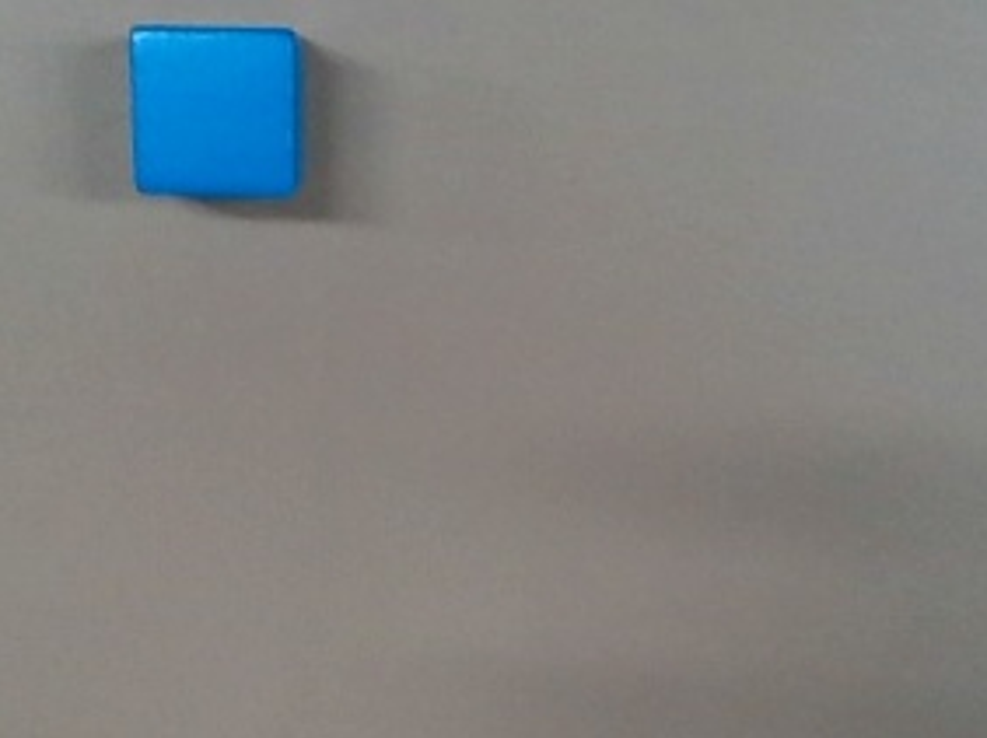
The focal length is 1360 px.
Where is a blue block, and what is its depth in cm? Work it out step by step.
Location: (211, 85)
Endpoints: (131, 111), (299, 111)
Size in the image = 299 − 131 = 168 px
Real size ≈ 5.4 cm
Depth = focal length × real size ÷ size in the image = 1360 × 5.4 ÷ 168 = 43.7 cm
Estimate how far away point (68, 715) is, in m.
0.53
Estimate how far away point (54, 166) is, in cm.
46.3
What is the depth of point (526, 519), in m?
0.50
